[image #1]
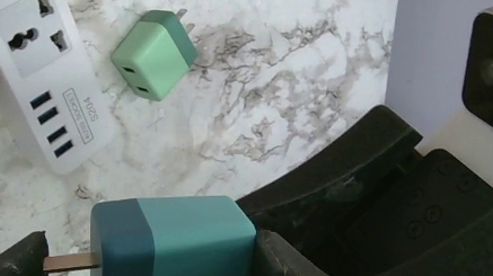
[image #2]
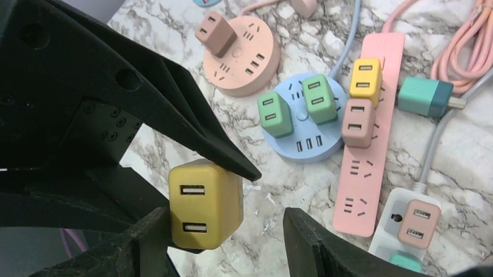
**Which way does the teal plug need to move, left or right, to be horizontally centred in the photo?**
Left.

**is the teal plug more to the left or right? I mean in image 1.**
Left.

